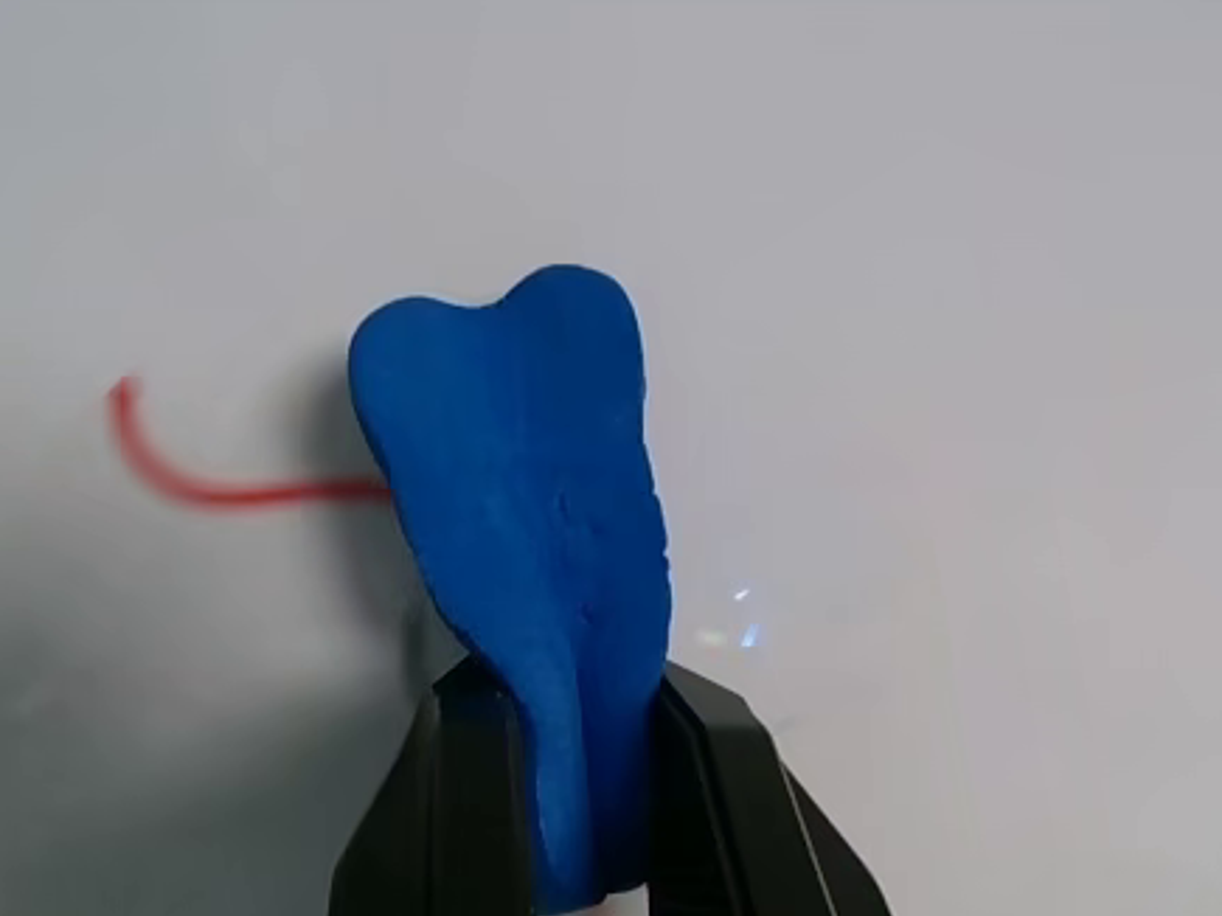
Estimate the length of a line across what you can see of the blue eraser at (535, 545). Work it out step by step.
Actual size ≈ 6.5 cm
Edge pixels: (483, 304), (610, 892)
Size in the image = √((610 - 483)² + (892 - 304)²) = 602 px
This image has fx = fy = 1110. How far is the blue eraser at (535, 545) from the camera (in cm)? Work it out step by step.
Distance from the camera = focal length · actual size / size in the image = 1110 · 6.5 / 602 = 12.0 cm
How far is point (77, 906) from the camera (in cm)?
17.4
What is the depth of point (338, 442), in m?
0.15
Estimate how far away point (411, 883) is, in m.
0.09
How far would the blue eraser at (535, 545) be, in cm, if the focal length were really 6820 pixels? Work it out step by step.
Distance from the camera = focal length · actual size / size in the image = 6820 · 6.5 / 602 = 73.6 cm
